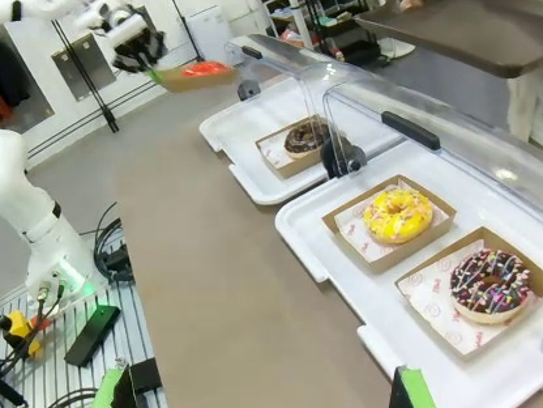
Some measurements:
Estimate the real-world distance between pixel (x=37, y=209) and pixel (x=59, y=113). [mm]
3327mm

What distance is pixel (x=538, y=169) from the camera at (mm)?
390mm

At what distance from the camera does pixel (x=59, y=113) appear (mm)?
3873mm

